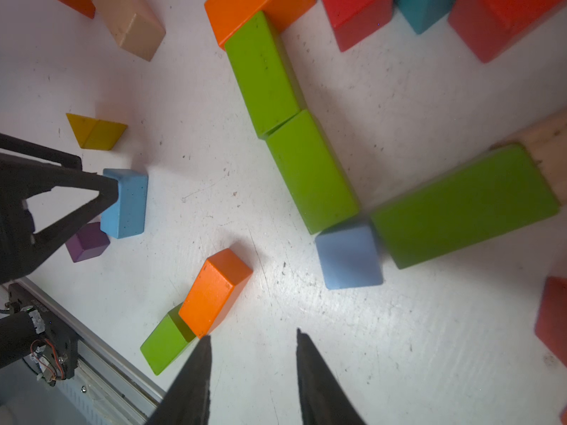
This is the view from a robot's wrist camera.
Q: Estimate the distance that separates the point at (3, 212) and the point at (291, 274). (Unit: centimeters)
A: 17.8 centimeters
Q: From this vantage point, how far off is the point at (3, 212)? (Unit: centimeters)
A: 11.5 centimeters
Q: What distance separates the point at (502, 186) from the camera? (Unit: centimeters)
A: 11.0 centimeters
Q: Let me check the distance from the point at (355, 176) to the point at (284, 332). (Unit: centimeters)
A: 12.2 centimeters
